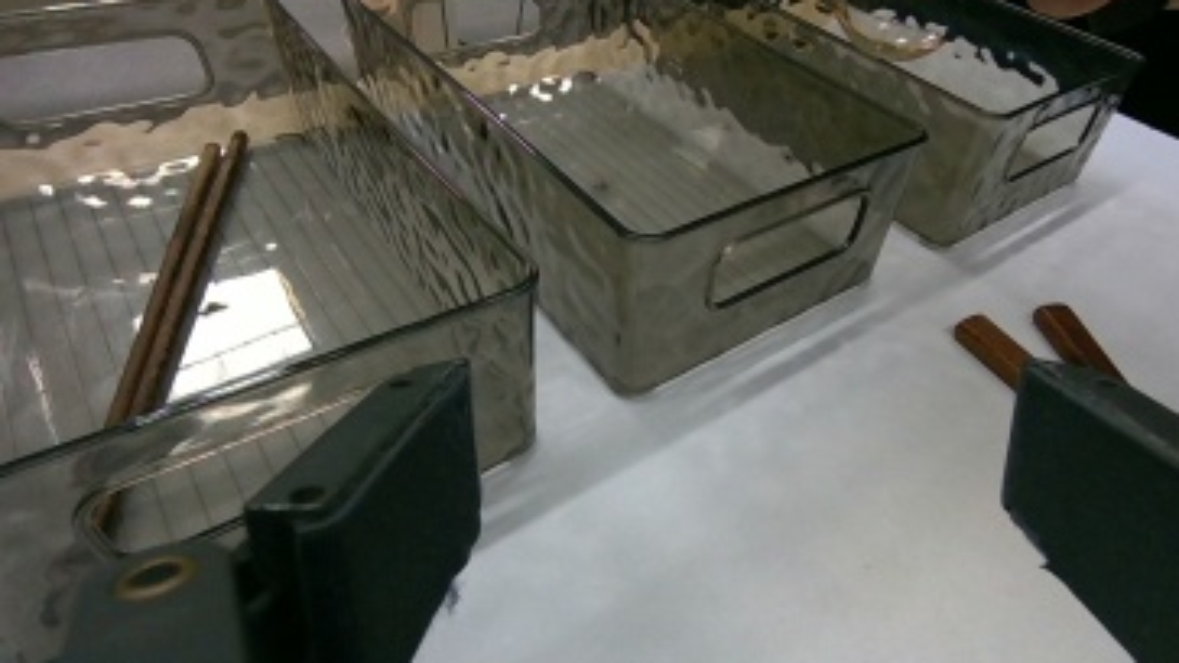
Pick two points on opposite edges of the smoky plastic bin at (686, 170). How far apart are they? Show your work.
Actual span ~ 27.2 cm
Edges: (352, 32), (834, 295)
Span in pixels = sqrt((834 - 352)**2 + (295 - 32)**2) = 549 px
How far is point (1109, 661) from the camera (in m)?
0.215
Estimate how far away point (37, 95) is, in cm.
30.7
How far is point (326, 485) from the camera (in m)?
0.065
